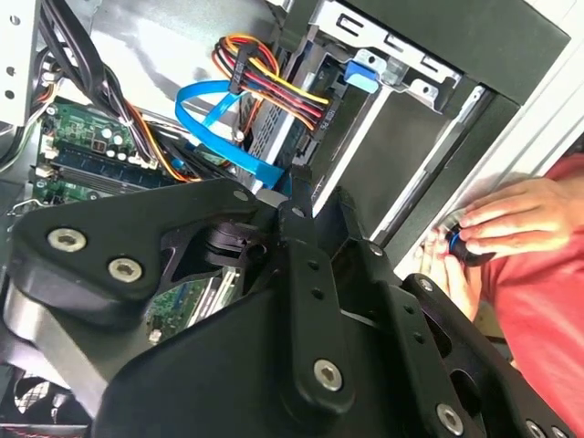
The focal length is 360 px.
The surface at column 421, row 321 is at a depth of 89 mm.
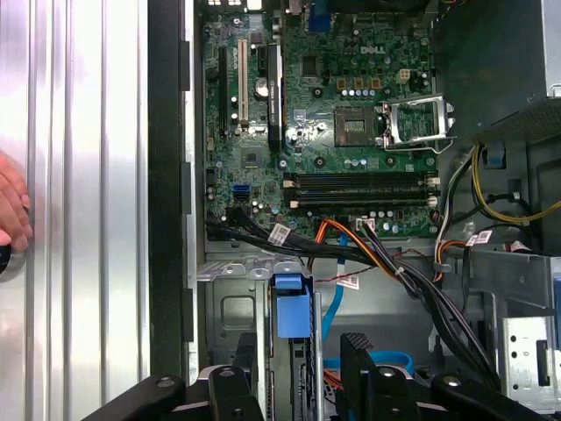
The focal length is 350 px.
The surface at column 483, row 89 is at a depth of 298 mm.
